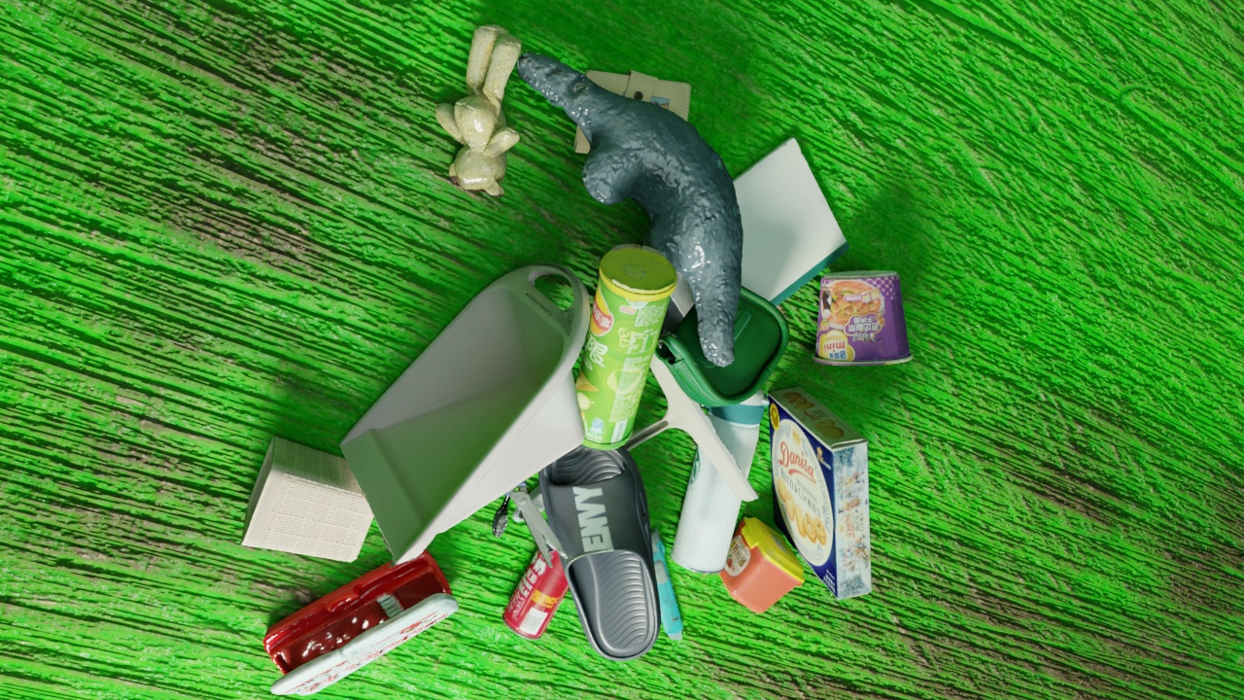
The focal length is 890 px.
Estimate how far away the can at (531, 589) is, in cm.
101.5
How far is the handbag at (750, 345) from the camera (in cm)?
93.4
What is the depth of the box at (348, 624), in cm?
95.4
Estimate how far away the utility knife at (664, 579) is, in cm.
108.5
